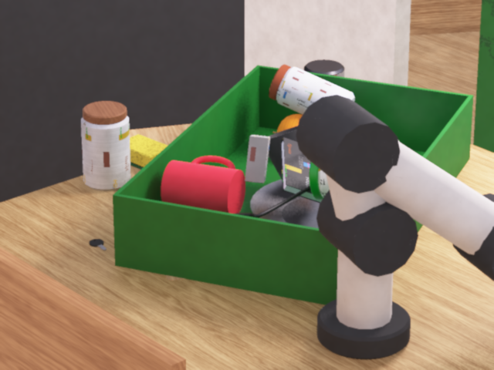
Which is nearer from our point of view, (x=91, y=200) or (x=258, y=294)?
(x=258, y=294)

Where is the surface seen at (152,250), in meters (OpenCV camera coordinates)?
(-0.144, 0.099, 2.653)

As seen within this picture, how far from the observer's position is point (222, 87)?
355.8cm

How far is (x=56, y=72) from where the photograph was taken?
3.26 meters

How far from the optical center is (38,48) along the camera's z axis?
3217mm

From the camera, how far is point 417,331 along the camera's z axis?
2502 mm

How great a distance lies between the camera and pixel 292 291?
101.89 inches

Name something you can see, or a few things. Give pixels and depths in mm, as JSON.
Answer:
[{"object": "box", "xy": [257, 159], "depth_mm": 2754}]

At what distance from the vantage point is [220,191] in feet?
8.89

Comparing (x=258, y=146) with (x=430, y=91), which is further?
(x=430, y=91)

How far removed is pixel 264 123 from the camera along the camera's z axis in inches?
125.28

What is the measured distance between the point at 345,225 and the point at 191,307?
318 mm

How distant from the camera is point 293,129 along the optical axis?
2.94 metres

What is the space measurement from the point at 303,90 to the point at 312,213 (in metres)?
0.27

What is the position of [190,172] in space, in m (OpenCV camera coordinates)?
(-0.089, -0.020, 2.736)

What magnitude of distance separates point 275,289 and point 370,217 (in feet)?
1.00

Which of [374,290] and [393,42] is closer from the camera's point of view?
[374,290]
